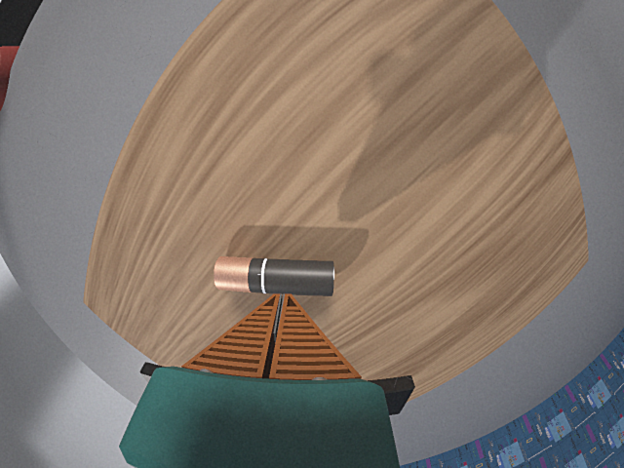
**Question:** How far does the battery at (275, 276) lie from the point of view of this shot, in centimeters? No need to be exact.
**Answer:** 13cm.

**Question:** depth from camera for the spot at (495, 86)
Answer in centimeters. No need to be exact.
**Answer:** 10cm.

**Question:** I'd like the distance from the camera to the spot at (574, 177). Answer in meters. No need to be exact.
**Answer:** 0.11m.

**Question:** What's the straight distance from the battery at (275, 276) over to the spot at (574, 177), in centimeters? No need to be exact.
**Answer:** 25cm.

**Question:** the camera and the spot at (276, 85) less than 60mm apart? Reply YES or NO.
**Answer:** NO.

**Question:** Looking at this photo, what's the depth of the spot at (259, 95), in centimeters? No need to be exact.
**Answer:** 11cm.

